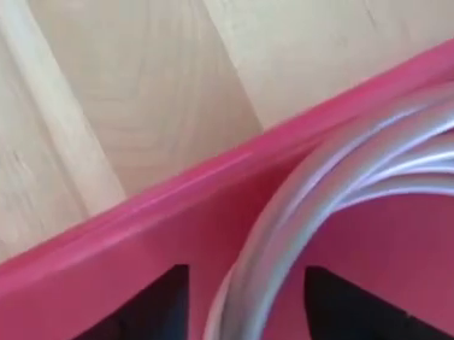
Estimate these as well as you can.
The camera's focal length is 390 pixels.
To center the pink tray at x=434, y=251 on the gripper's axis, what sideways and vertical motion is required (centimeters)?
right by 5.5; up by 0.5
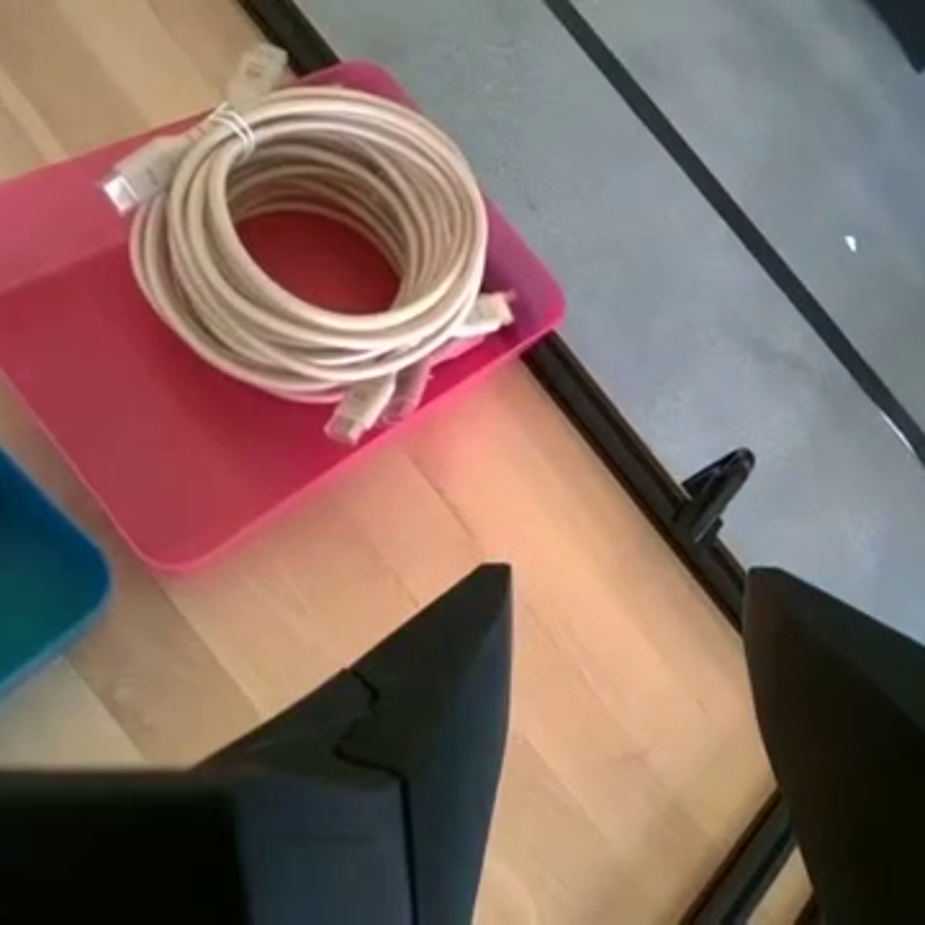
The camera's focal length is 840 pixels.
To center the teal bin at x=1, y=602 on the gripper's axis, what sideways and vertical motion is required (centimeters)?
left by 24.9; down by 12.6
